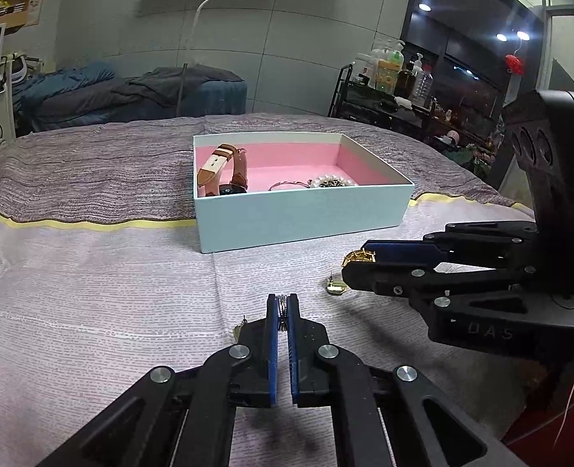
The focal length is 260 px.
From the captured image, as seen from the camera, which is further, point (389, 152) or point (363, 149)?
point (389, 152)

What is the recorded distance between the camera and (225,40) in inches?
46.81

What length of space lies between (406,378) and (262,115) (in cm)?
55.8

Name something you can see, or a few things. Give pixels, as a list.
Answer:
- gold ring [357,255]
- silver ring [282,311]

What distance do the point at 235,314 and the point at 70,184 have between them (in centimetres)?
27.5

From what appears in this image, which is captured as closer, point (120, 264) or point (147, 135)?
point (120, 264)

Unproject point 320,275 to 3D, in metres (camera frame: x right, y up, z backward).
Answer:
(0.024, -0.030, -0.184)

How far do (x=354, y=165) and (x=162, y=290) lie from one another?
0.877 feet

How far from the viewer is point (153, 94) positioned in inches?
30.00

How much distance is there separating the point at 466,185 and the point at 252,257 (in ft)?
1.78

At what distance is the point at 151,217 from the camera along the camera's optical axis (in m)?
0.21

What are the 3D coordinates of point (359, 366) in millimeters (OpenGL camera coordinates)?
(23, -42, -71)

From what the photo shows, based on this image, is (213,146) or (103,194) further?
(213,146)

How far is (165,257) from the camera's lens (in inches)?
6.97

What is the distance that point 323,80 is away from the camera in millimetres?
1255

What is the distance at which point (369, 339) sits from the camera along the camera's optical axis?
0.470 ft

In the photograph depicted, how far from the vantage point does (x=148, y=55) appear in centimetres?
127.1

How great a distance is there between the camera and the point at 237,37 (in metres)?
1.17
